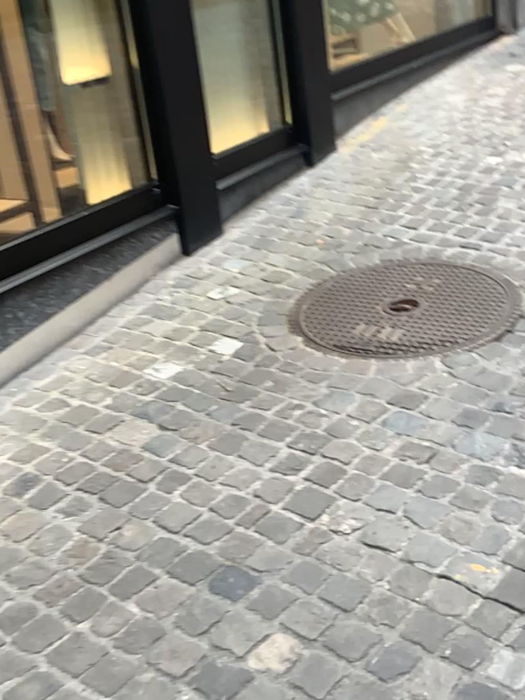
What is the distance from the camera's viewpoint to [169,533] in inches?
93.7

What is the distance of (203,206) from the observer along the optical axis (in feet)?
12.7

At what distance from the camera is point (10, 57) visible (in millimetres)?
4001

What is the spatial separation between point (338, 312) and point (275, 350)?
305mm

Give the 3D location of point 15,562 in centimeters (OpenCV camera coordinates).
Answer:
(-56, 48, 237)

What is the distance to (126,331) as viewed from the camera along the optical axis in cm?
341

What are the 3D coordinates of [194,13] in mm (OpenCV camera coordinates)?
(-277, -1364, 4143)

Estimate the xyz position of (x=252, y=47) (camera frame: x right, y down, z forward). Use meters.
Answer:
(-0.05, -1.33, 4.49)

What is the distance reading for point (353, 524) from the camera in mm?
2313

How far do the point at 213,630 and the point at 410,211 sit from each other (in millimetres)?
2394

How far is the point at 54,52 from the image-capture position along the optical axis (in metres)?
3.96

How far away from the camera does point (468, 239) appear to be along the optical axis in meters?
3.76

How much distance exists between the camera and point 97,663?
203 centimetres

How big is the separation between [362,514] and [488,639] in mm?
481

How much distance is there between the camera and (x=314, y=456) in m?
2.58

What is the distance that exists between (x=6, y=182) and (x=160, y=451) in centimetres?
178
